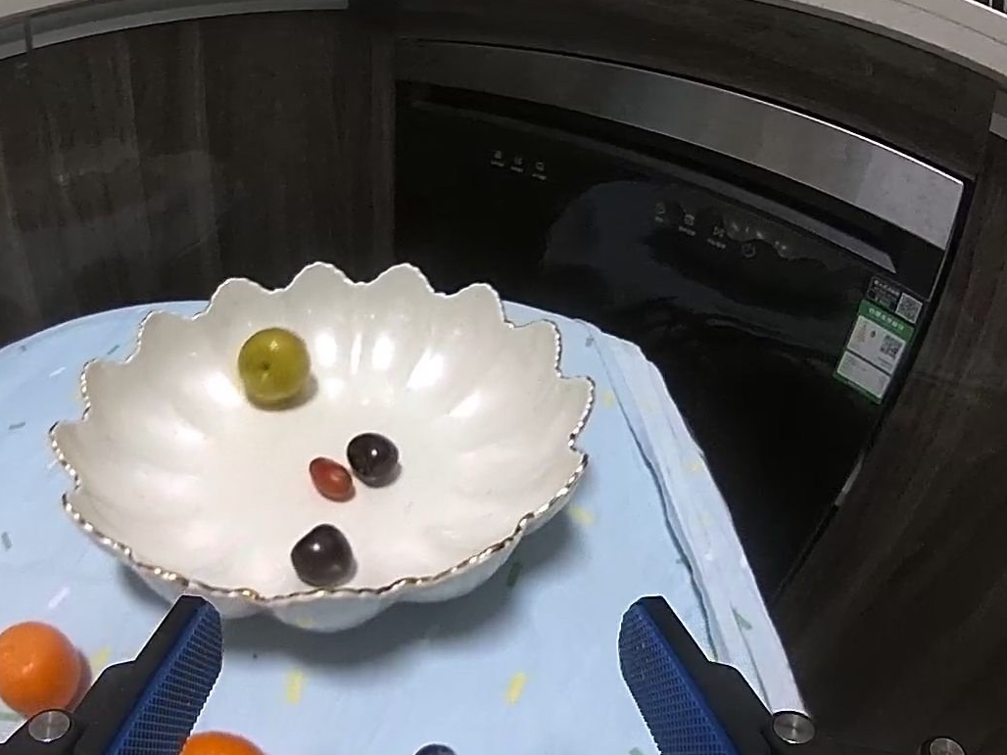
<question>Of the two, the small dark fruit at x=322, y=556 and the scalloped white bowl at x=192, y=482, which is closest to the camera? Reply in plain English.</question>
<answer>Of the small dark fruit at x=322, y=556 and the scalloped white bowl at x=192, y=482, the one in front from the camera's view is the small dark fruit.</answer>
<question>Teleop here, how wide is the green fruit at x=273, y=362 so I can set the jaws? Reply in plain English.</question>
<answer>Width-wise, the green fruit at x=273, y=362 comes in at 4.6 cm.</answer>
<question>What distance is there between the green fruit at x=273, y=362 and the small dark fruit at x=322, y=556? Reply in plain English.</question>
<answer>The green fruit at x=273, y=362 and the small dark fruit at x=322, y=556 are 14.8 cm apart.</answer>
